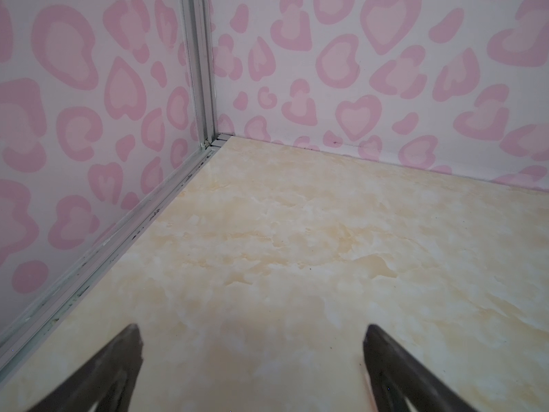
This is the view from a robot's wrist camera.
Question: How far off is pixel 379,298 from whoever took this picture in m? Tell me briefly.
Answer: Looks like 0.234 m.

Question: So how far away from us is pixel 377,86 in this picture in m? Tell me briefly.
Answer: 0.393 m from the camera.

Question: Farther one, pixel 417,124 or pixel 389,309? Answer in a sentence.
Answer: Pixel 417,124, it's more distant.

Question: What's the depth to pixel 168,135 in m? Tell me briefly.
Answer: 0.399 m from the camera.

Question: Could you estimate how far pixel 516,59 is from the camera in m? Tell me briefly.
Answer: Looks like 0.342 m.

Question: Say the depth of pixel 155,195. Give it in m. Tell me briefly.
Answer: Estimated at 0.390 m.

